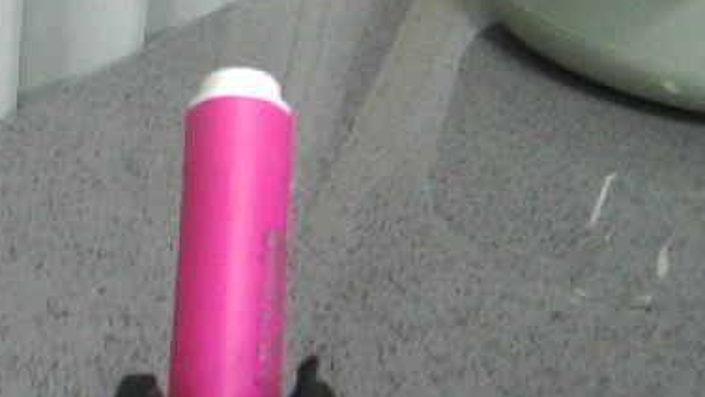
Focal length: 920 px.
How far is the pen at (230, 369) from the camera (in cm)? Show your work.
Physical span: about 1.4 cm
Edge pixels: (170, 367), (280, 372)
Span in the image = sqrt((280 - 170)^2 + (372 - 367)^2) = 110 px
Depth = focal length * physical span / span in the image = 920 * 1.4 / 110 = 11.7 cm
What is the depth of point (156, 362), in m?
0.317
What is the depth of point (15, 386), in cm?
29.8
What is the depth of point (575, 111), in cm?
55.6
